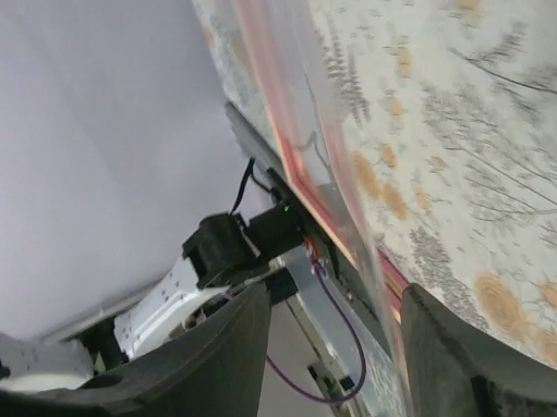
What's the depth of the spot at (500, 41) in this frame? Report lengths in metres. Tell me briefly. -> The spot at (500, 41) is at a depth of 0.165 m.
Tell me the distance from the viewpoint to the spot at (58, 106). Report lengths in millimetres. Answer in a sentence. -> The spot at (58, 106) appears at a camera distance of 746 mm.
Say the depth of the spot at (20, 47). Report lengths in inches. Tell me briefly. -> The spot at (20, 47) is at a depth of 27.1 in.
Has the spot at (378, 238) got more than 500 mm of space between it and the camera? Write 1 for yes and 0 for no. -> 0
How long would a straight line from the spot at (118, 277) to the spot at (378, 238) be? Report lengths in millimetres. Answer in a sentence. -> A straight line from the spot at (118, 277) to the spot at (378, 238) would be 693 mm long.
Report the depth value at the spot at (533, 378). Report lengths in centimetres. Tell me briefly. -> The spot at (533, 378) is at a depth of 6.5 cm.
